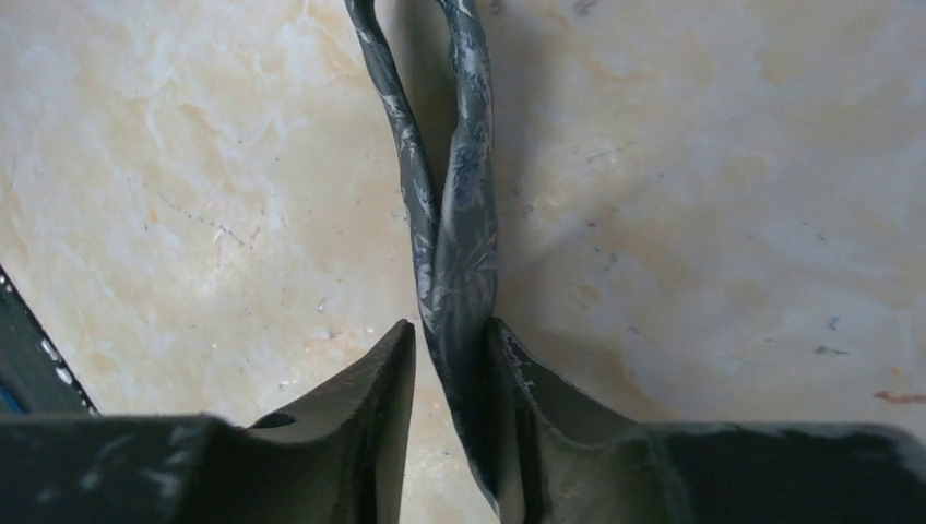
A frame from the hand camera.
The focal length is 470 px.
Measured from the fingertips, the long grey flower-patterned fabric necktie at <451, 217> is 4.5 cm away.
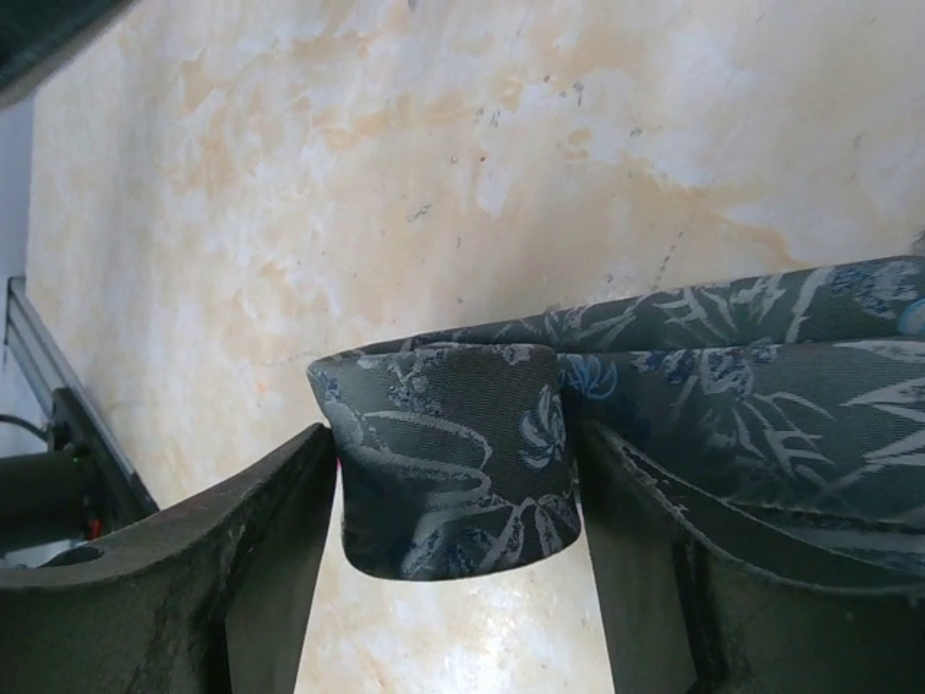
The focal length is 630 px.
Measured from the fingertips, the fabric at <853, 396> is 8.2 cm away.
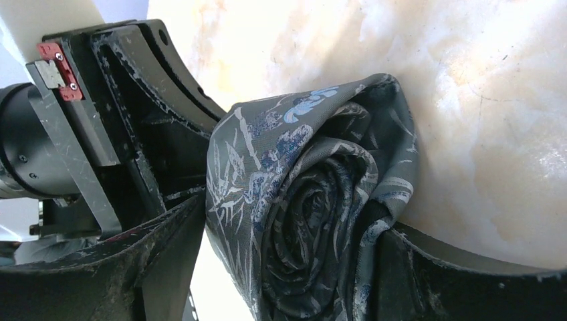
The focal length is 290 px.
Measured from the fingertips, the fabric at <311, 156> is 5.1 cm away.
